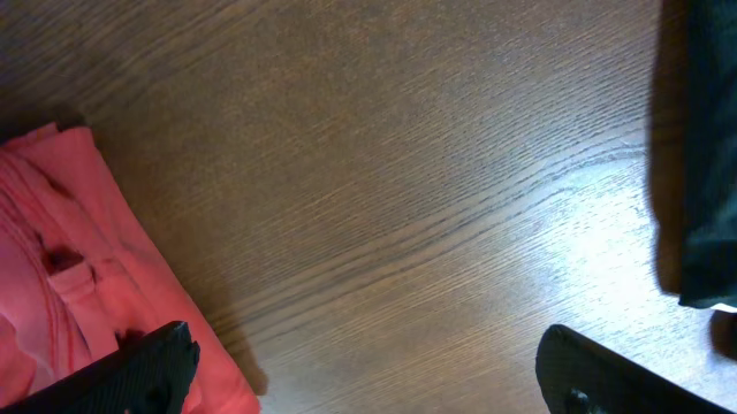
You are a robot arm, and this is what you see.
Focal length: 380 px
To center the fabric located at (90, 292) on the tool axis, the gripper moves 0.152 m left and 0.057 m down.
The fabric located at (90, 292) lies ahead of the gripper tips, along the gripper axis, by 0.092 m.
